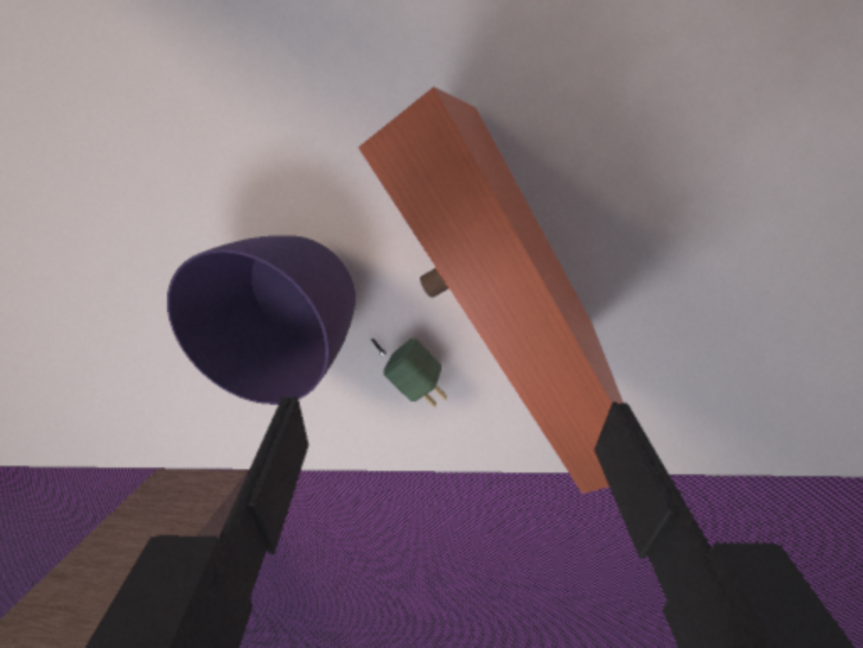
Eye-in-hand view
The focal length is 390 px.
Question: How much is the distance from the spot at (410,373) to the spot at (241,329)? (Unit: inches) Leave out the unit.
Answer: 6

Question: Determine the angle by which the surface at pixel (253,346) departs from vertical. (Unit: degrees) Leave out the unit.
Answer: 9

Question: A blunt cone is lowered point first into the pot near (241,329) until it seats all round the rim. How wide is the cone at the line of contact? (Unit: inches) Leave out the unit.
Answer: 5

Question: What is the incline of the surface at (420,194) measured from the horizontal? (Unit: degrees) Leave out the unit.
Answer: 0

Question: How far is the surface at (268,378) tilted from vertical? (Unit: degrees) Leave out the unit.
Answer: 5

